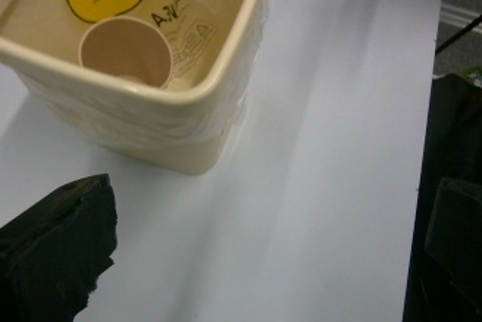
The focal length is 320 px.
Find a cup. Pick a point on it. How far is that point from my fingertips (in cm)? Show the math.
Where the fingertips would meet: at (269, 194), depth ≈ 11.2 cm
Cup: at (125, 50), depth ≈ 29.2 cm
Forward = object depth - fingertip depth = 29.2 - 11.2 = 18.0 cm
Right of the fingertips ≈ -11.6 cm
Down from the fingertips ≈ -12.2 cm
Straight-line distance = √(forward² + right² + down²) = √(18.0² + (-11.6)² + (-12.2)²) = 24.6 cm
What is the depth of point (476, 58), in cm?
115.2
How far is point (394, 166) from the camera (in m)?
0.332
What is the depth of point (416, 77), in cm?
37.2
